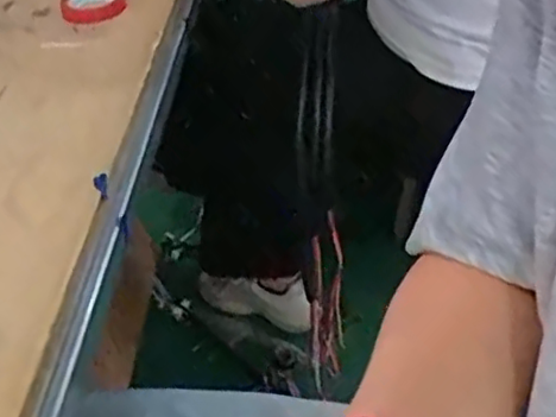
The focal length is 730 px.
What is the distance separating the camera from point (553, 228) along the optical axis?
277 mm

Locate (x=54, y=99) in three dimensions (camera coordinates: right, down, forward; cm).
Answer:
(-16.5, -8.0, 52.9)

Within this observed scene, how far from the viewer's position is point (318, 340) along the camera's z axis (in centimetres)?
105.6

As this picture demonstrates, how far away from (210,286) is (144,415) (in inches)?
30.34

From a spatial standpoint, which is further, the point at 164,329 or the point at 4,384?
the point at 164,329

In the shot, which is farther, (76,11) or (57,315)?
(76,11)

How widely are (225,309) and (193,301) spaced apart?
60 mm

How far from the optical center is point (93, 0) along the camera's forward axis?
0.614 metres

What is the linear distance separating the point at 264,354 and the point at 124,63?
797 millimetres

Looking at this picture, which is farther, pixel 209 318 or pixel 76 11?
pixel 209 318

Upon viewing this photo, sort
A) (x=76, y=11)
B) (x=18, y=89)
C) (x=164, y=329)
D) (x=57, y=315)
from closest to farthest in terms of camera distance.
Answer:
1. (x=57, y=315)
2. (x=18, y=89)
3. (x=76, y=11)
4. (x=164, y=329)

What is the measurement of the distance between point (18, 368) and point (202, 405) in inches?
8.74

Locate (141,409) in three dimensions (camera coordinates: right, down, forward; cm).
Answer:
(-9.6, 14.1, 50.8)

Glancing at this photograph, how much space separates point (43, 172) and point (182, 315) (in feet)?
2.803

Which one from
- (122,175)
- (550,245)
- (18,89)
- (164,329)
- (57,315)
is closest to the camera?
(550,245)

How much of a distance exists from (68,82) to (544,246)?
1.252ft

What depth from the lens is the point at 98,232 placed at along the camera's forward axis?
401 mm

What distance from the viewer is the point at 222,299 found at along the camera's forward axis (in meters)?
1.279

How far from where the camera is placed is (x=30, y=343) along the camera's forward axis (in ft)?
1.080

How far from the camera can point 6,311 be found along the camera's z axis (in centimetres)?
34.4

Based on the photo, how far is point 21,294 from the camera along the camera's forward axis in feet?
1.159

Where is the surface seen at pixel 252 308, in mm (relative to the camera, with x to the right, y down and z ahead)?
(-45, 172, 1267)

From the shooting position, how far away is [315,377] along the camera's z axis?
1.069 metres
